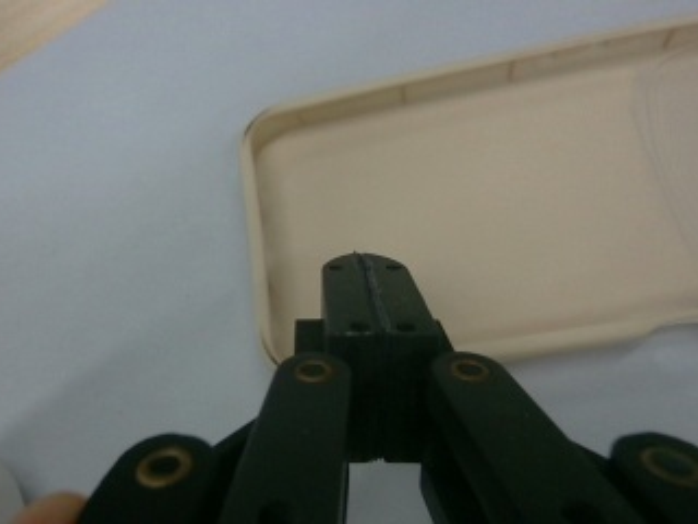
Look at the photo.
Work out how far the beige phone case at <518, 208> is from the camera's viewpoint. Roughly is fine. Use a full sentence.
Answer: Seen from the camera, the beige phone case at <518, 208> lies at a depth of 13 centimeters.
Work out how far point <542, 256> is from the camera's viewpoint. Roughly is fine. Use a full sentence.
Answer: Seen from the camera, point <542, 256> lies at a depth of 13 centimeters.
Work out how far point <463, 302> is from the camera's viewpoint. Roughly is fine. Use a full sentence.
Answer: Seen from the camera, point <463, 302> lies at a depth of 12 centimeters.
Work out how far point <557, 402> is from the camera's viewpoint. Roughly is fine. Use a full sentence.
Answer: Seen from the camera, point <557, 402> lies at a depth of 12 centimeters.
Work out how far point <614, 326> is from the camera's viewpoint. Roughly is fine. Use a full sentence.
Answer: Seen from the camera, point <614, 326> lies at a depth of 12 centimeters.
